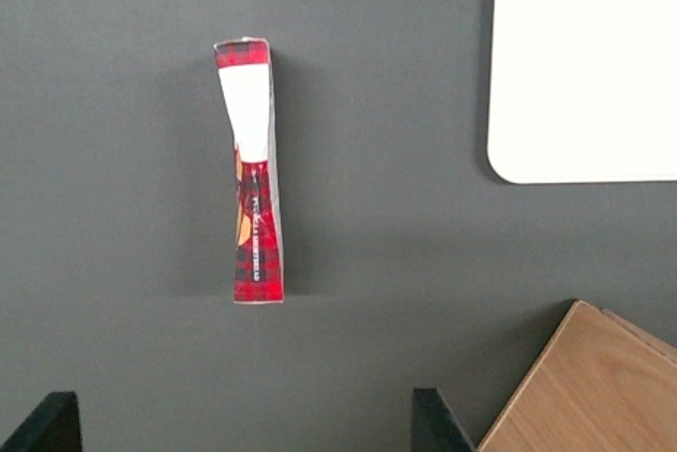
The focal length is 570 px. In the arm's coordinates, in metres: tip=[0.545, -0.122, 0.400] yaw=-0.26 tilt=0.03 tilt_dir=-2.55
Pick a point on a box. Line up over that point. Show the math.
Box: pixel (255, 173)
Spot straight below the gripper: (273, 210)
Gap right in the image ≈ -0.013 m
Gap up in the image ≈ 0.031 m
Image right, in the arm's axes = (cos(yaw), sin(yaw)) = (cos(-0.26), sin(-0.26)) = (0.966, -0.257)
Image up, in the arm's axes = (-sin(yaw), cos(yaw)) = (0.257, 0.966)
Move = gap right × image right + gap up × image up = -0.013 × (0.966, -0.257) + 0.031 × (0.257, 0.966) = (-0.005, 0.033) m
Goal = tip + move = (0.545, -0.122) + (-0.005, 0.033) = (0.540, -0.089) m
Distance to move = √((-0.005)² + 0.033²) = 0.033 m
Lined up before moving (within 0.02 m)? 0.033 ≥ 0.02, so no
